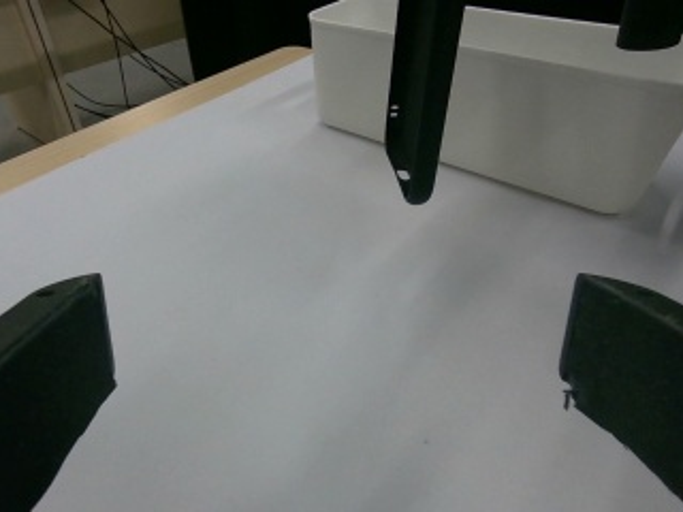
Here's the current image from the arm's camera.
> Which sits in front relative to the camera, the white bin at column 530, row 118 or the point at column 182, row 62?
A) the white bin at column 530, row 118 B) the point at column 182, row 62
A
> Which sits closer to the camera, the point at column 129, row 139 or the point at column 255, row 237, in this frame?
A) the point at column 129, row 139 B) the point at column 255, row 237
B
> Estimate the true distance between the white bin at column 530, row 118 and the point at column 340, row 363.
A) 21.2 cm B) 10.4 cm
A
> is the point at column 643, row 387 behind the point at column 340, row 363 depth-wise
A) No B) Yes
A
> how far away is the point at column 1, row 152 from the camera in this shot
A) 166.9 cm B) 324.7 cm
A
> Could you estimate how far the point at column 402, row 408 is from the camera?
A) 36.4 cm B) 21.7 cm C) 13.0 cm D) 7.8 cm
B
